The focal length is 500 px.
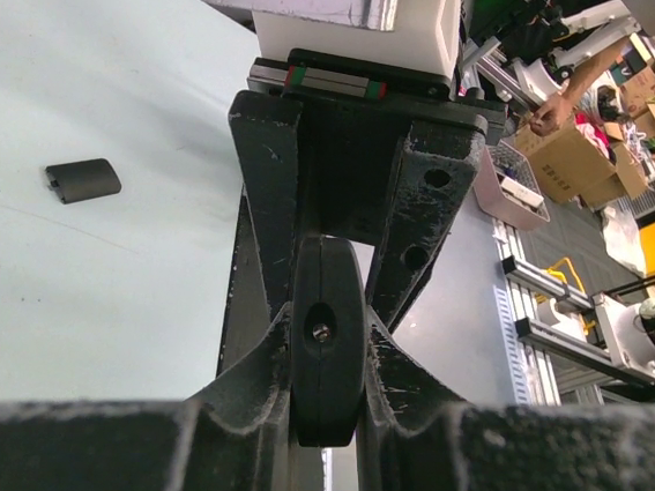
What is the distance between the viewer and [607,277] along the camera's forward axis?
10.686 ft

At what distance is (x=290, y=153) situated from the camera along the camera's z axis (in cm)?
15.0

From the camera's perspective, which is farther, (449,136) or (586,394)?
(586,394)

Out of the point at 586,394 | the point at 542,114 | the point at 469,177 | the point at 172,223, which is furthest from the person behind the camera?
the point at 542,114

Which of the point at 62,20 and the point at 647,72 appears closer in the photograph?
the point at 62,20

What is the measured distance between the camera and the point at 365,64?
5.90 inches

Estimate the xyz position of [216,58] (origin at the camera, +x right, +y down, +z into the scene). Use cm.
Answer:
(-14.9, -25.2, 67.2)

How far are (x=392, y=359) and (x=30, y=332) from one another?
377mm

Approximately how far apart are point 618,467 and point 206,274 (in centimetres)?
49.1

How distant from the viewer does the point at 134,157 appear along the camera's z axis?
0.518m

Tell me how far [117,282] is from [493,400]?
1.691 ft

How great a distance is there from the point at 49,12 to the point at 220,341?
0.400 meters

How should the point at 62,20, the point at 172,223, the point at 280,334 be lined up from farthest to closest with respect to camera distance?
the point at 62,20 → the point at 172,223 → the point at 280,334

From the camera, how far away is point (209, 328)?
0.476m

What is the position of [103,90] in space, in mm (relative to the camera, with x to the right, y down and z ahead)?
(-239, -165, 534)

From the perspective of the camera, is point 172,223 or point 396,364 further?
point 172,223

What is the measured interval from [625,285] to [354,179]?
11.674 ft

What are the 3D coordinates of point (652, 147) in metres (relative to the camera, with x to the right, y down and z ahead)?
(2.414, -0.730, 3.625)

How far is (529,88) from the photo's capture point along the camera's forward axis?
1.354 metres

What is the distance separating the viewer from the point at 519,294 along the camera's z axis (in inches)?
33.97

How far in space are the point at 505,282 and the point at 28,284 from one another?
709mm

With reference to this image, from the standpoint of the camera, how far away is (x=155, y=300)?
457 mm

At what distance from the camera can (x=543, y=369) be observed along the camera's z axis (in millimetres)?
797
